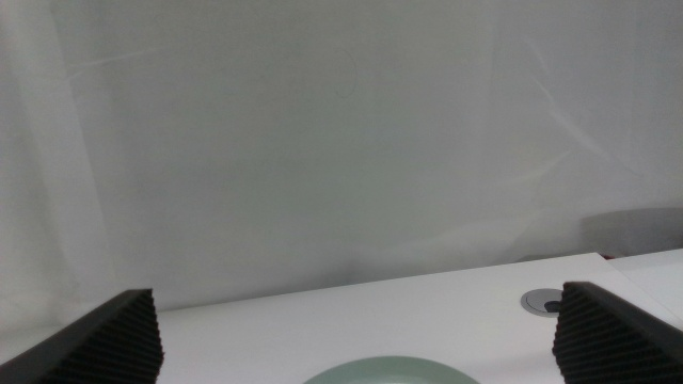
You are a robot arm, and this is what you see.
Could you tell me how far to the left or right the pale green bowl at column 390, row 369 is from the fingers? Best guess: 3.4 cm right.
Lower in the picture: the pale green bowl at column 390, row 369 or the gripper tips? The pale green bowl at column 390, row 369 is lower in the picture.
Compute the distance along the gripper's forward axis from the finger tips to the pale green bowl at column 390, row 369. That'd be 24.2 cm.
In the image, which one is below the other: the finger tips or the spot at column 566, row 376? In the image, the spot at column 566, row 376 is below the finger tips.
